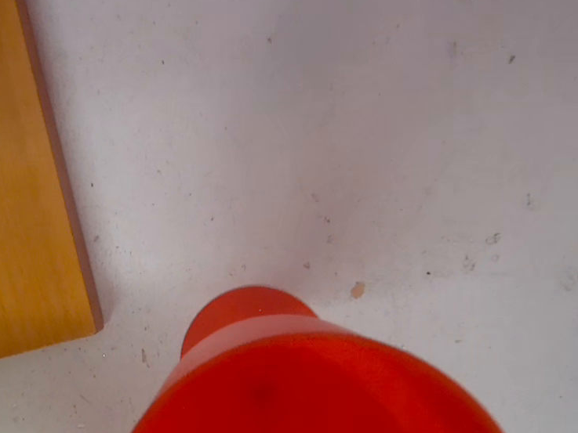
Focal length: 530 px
Prompt: Need to know if the spot at (2,330) is further from the camera than the spot at (521,243).
Response: No.

Prompt: Tell me the distance from the viewpoint to the spot at (565,125). Report lengths in centimeters. Answer in a sentence.
Response: The z-distance from the camera to the spot at (565,125) is 28.7 centimeters.

Prompt: Distance of the spot at (485,239) relative to the spot at (238,271) in centimeters? Answer in a sentence.
Response: The distance separating the spot at (238,271) and the spot at (485,239) is roughly 11.5 centimeters.

Prompt: Check whether the distance from the camera to the spot at (296,52) is below 10 centimeters.
Response: No.

Prompt: Estimate the camera's range to the spot at (158,174). Report lengths in centimeters. Answer in a sentence.
Response: From where the picture was taken, the spot at (158,174) is about 26.1 centimeters away.

Prompt: Work out how far the spot at (2,330) is from the spot at (521,243). Report lengths in centimeters. Answer in a sentence.
Response: The real-world distance between the spot at (2,330) and the spot at (521,243) is approximately 25.0 centimeters.

Prompt: What distance is there between the spot at (565,125) and the spot at (158,174) in centimeters? Answer in a sentence.
Response: The straight-line distance between the spot at (565,125) and the spot at (158,174) is 18.5 centimeters.

